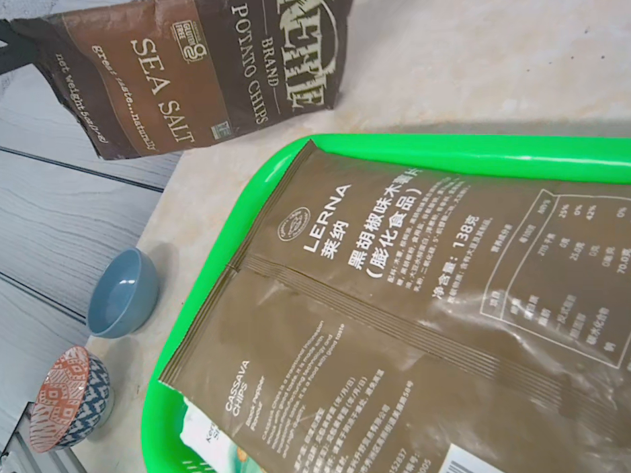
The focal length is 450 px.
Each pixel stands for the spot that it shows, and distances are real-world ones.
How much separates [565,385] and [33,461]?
675 millimetres

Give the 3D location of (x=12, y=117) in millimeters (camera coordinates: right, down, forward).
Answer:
(-408, -149, 638)

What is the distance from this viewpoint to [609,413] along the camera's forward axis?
162mm

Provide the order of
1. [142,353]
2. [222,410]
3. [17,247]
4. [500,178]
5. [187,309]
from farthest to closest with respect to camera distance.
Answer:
[17,247] → [142,353] → [187,309] → [222,410] → [500,178]

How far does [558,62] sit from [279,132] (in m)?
0.33

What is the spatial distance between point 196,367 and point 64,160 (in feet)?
1.68

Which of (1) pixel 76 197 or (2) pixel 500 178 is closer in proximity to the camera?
(2) pixel 500 178

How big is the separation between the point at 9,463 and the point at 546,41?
807 millimetres

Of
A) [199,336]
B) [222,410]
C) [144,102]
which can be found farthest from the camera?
[144,102]

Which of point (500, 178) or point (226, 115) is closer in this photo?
point (500, 178)

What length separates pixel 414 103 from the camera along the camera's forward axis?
44.1cm

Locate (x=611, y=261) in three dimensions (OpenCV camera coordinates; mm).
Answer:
(122, 10, 180)

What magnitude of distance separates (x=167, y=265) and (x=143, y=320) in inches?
3.01

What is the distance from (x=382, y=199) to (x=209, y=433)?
0.17 metres

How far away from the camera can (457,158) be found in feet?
0.87

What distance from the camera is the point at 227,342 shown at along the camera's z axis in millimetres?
283

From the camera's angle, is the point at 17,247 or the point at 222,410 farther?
the point at 17,247

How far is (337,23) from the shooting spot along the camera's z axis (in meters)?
0.43

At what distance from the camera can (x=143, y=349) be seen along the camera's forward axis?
0.57 m

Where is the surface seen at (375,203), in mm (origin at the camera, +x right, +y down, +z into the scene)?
(36, -17, 260)

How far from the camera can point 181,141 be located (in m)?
0.48

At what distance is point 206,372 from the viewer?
0.938ft

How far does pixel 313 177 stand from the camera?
0.31m
